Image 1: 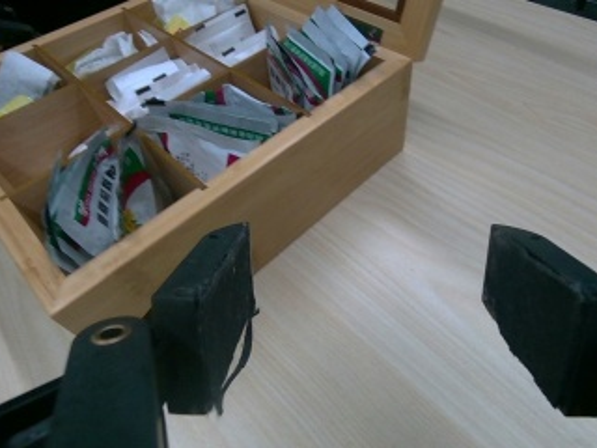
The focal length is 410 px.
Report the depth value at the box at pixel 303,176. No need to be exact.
230 millimetres
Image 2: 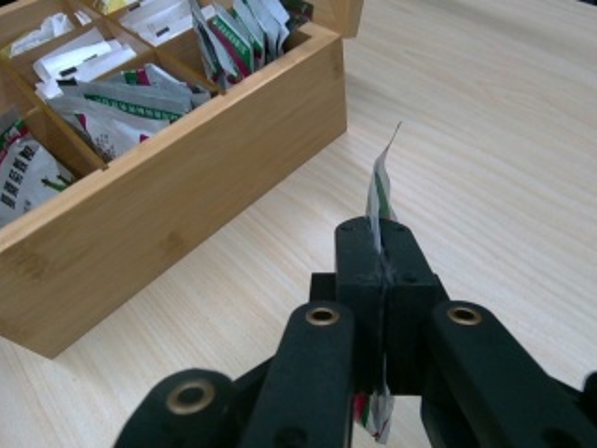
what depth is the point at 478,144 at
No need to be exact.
275 millimetres
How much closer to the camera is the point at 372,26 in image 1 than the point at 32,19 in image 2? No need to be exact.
61 millimetres
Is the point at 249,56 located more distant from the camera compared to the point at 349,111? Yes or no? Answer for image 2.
No
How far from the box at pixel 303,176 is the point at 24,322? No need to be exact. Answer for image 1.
184 millimetres
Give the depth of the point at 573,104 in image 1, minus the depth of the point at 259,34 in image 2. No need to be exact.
91 millimetres
